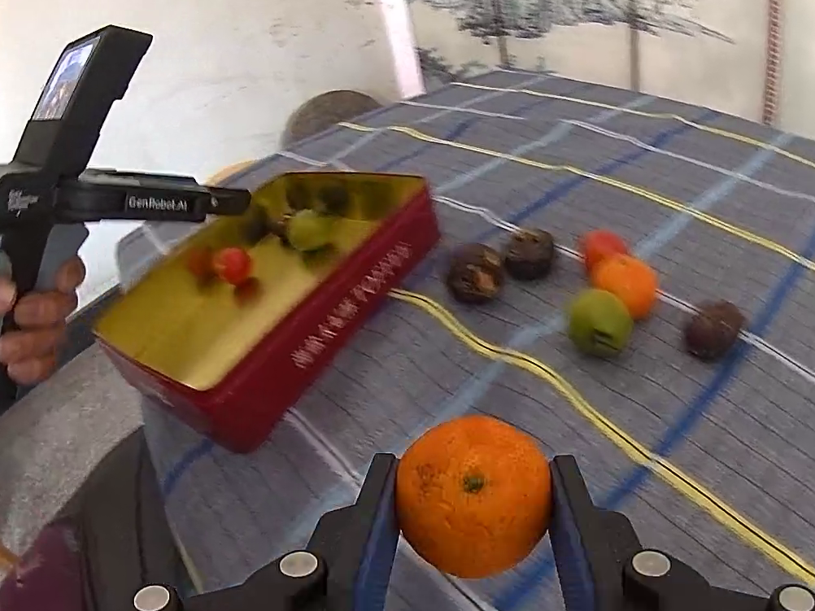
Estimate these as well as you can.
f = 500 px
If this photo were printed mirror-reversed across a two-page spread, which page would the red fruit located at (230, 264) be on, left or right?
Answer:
Right
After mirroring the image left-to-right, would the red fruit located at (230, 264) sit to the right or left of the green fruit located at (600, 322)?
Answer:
Right
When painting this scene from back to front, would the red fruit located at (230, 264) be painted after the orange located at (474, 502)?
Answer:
No
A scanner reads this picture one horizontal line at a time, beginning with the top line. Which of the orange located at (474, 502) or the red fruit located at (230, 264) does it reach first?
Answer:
The red fruit
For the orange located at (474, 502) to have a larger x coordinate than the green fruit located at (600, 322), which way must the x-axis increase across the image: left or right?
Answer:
Left
